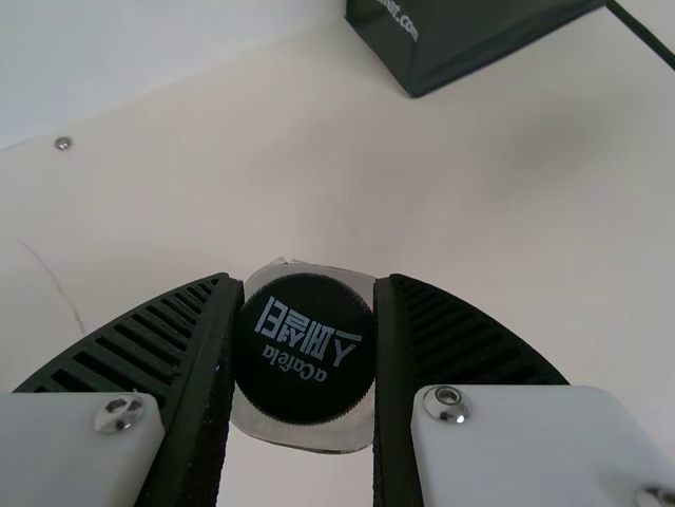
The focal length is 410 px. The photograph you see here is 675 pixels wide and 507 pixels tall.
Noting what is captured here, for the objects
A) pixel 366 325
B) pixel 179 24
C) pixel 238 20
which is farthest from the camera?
pixel 238 20

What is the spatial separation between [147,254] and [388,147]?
0.776ft

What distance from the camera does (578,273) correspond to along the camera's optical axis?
1.172 ft

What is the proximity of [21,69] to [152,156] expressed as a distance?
4.41 inches

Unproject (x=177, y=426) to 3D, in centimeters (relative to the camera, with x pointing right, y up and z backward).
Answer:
(-2.8, -3.1, -7.1)

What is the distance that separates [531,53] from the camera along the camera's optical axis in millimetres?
442

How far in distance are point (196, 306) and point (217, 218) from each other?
266 millimetres

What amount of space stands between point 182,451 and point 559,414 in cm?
6.2

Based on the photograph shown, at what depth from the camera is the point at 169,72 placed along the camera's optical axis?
1.295 feet

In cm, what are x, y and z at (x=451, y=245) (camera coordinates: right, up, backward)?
(10.0, 0.1, -36.1)

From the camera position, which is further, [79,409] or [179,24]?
[179,24]

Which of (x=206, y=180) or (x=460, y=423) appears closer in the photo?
(x=460, y=423)

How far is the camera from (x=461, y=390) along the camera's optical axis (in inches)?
2.79

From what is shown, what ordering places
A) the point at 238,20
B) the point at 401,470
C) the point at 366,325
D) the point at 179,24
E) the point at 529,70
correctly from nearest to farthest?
the point at 401,470 → the point at 366,325 → the point at 179,24 → the point at 238,20 → the point at 529,70

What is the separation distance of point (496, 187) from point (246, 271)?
0.24 meters

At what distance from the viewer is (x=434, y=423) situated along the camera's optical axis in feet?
0.21

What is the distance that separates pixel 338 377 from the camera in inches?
4.08

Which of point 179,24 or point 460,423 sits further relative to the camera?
point 179,24

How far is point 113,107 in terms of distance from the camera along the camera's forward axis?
392 millimetres

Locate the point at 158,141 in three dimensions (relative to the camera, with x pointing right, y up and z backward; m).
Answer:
(-0.167, 0.099, -0.382)

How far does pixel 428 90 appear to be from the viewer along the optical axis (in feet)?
1.35

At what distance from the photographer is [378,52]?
42.3cm
